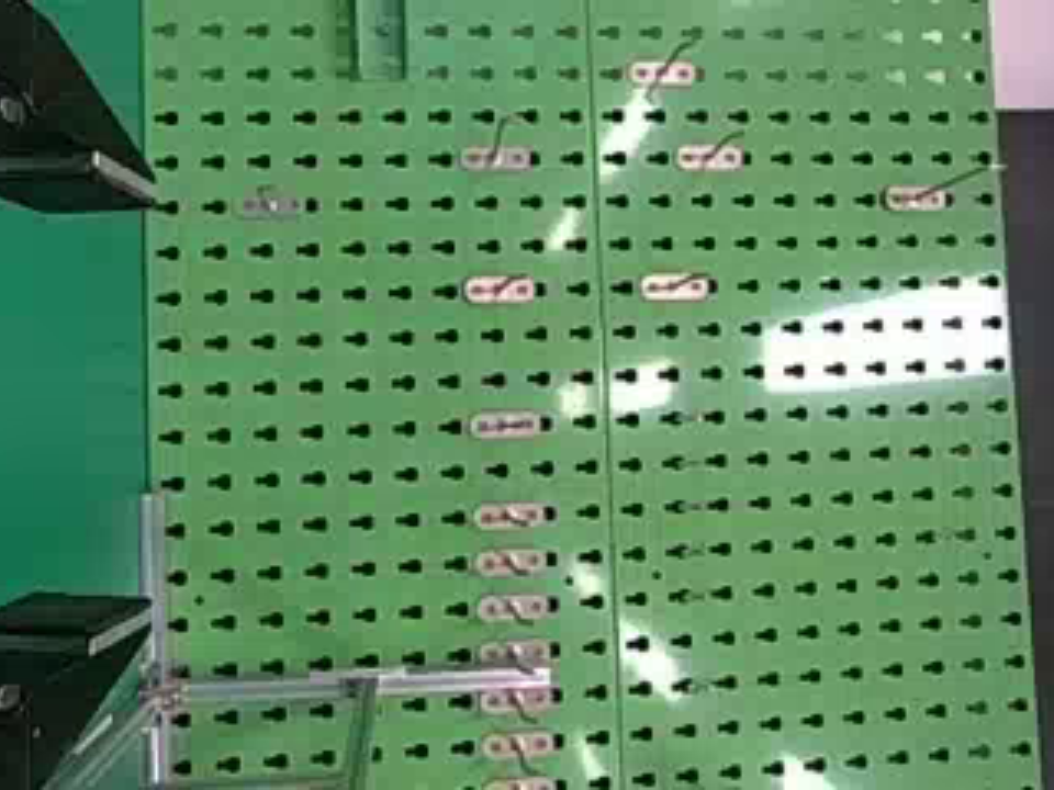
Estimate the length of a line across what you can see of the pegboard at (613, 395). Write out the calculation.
Physical size ≈ 98.2 cm
Edges: (153, 395), (1009, 395)
Size in pixels = 1009 − 153 = 856 px
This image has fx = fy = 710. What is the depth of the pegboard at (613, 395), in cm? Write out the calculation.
Distance from the camera = focal length × physical size / size in pixels = 710 × 98.2 / 856 = 81.5 cm
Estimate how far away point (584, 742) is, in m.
0.78
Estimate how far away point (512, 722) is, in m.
0.77
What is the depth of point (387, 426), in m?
0.77
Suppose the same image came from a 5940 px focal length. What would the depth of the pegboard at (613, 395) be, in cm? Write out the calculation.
Distance from the camera = focal length × physical size / size in pixels = 5940 × 98.2 / 856 = 681.4 cm
